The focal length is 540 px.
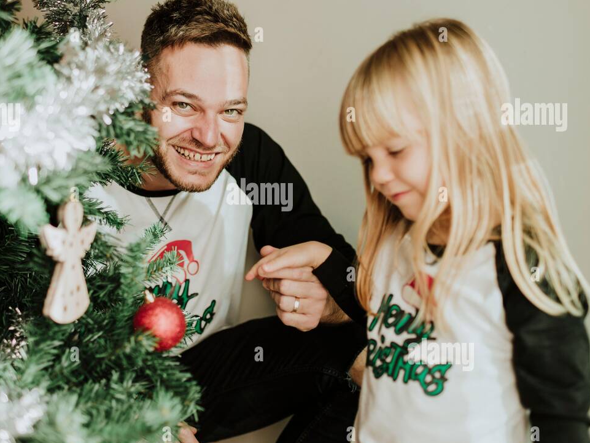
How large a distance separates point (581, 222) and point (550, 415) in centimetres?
38

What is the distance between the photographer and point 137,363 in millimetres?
665

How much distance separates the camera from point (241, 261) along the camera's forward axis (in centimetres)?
104

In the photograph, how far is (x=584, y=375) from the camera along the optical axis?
671 millimetres

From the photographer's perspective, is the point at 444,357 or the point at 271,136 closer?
the point at 444,357

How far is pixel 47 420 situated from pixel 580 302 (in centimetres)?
65

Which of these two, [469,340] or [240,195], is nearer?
[469,340]

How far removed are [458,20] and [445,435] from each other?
0.58 metres

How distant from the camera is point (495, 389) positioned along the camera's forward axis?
71 cm

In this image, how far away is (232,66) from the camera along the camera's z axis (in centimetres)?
88

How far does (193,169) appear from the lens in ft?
3.05

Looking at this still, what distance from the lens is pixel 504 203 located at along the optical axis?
701 mm

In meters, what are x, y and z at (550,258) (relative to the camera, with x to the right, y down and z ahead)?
(0.32, 0.05, 0.70)

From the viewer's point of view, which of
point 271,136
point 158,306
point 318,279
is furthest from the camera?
point 271,136

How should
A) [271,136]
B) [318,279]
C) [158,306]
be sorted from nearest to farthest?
[158,306], [318,279], [271,136]

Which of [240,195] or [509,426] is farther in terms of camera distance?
[240,195]

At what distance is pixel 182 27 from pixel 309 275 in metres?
0.44

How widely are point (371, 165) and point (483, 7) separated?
0.37 meters

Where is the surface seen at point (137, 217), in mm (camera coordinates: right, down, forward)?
(-287, -8, 971)

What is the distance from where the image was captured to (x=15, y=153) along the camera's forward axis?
0.52 metres

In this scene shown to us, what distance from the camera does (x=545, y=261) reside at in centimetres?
70

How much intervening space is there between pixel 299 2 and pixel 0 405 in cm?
77

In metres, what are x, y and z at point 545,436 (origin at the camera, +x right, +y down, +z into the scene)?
(0.31, 0.26, 0.68)
